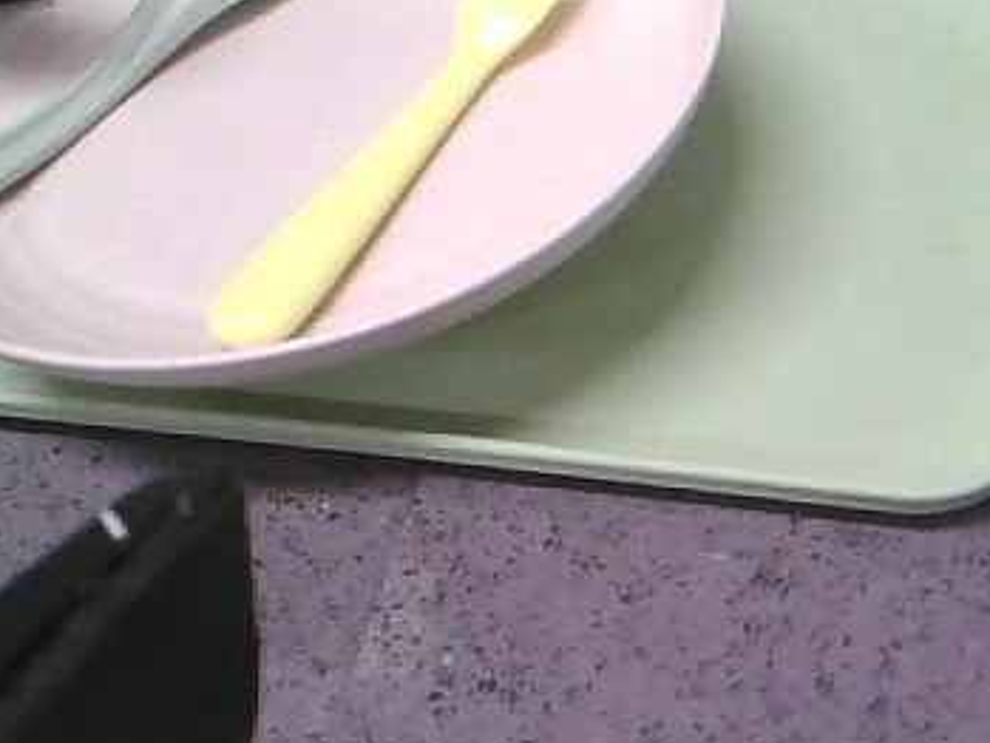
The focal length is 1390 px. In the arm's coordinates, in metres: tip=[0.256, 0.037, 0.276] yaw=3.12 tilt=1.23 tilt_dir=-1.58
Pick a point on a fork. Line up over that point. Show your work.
Fork: at (287, 279)
Spot straight below the gripper: below the image
Gap right in the image ~ -0.107 m
Gap up in the image ~ 0.187 m
Image right, in the arm's axes = (cos(yaw), sin(yaw)) = (cos(3.12), sin(3.12)) = (-1.000, 0.022)
Image up, in the arm's axes = (-sin(yaw), cos(yaw)) = (-0.022, -1.000)
Move = gap right * image right + gap up * image up = -0.107 * (-1.000, 0.022) + 0.187 * (-0.022, -1.000) = (0.103, -0.189) m
New position = tip + move = (0.256, 0.037) + (0.103, -0.189) = (0.359, -0.152) m
Distance to move = sqrt(0.103**2 + (-0.189)**2) = 0.215 m
Lined up before the move (within 0.02 m)? 0.215 >= 0.02, so no
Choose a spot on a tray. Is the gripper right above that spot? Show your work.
Tray: at (804, 321)
Spot straight below the gripper: below the image
Gap right in the image ~ 0.023 m
Gap up in the image ~ 0.184 m
Image right, in the arm's axes = (cos(yaw), sin(yaw)) = (cos(3.12), sin(3.12)) = (-1.000, 0.022)
Image up, in the arm's axes = (-sin(yaw), cos(yaw)) = (-0.022, -1.000)
Move = gap right * image right + gap up * image up = 0.023 * (-1.000, 0.022) + 0.184 * (-0.022, -1.000) = (-0.027, -0.183) m
New position = tip + move = (0.256, 0.037) + (-0.027, -0.183) = (0.229, -0.146) m
Distance to move = sqrt((-0.027)**2 + (-0.183)**2) = 0.185 m
Lined up (within 0.02 m)? 0.185 >= 0.02, so no
